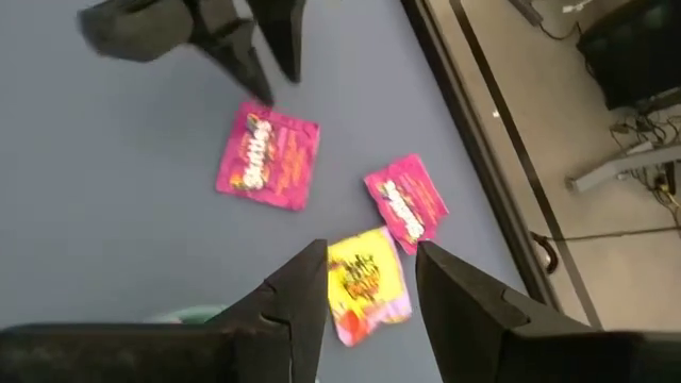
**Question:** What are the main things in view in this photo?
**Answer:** Candy packets, a grey table, black grippers, cables, floor

**Question:** Between the spot at x=231, y=34 and the yellow packet at pixel x=362, y=279, what's the distance? Report lengths in centimetres.
**Answer:** About 20.8 cm apart.

**Question:** Figure out whether the spot at x=211, y=47 or the yellow packet at pixel x=362, y=279 is nearer the camera.
**Answer:** Pretty sure it's the spot at x=211, y=47.

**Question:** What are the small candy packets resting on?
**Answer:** The small candy packets are resting on a grey tabletop.

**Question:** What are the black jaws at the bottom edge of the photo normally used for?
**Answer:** Gripping and picking up objects

